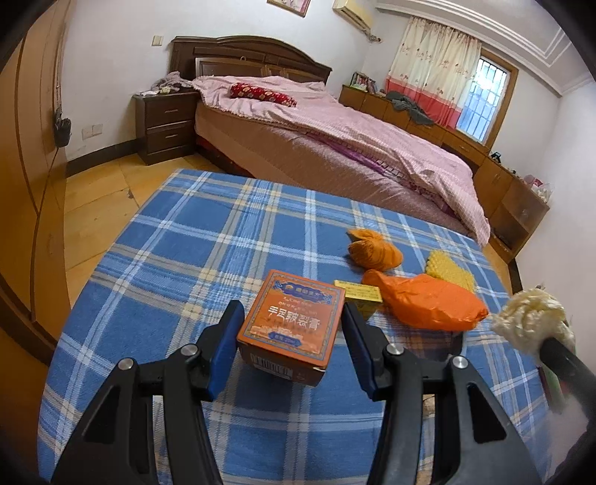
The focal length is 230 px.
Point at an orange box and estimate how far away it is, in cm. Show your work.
Position in the image: (286, 335)
Edge pixels: (247, 315), (334, 339)
Size in pixels = sqrt((334 - 247)^2 + (339 - 315)^2) = 90 px
Real size: about 4.2 cm
Depth = focal length * real size / size in pixels = 230 * 4.2 / 90 = 10.7 cm
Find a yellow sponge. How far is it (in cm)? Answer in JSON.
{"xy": [441, 266], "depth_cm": 24.4}
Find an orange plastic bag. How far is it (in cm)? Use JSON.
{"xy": [427, 302], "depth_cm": 16.4}
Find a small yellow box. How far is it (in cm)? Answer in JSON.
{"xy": [367, 299], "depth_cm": 16.4}
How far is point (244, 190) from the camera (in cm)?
28.7
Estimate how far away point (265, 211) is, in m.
0.261
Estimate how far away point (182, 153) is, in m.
1.470
